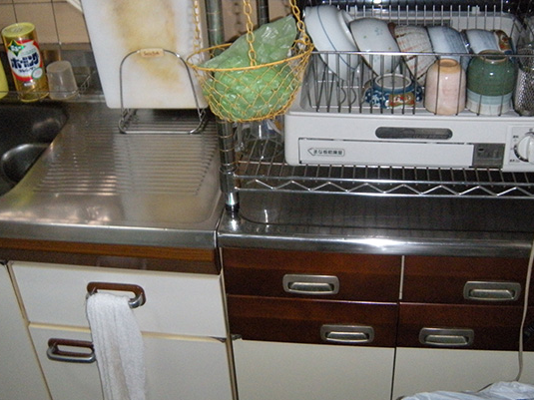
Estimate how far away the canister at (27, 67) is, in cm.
162.4
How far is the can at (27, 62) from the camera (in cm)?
162.4
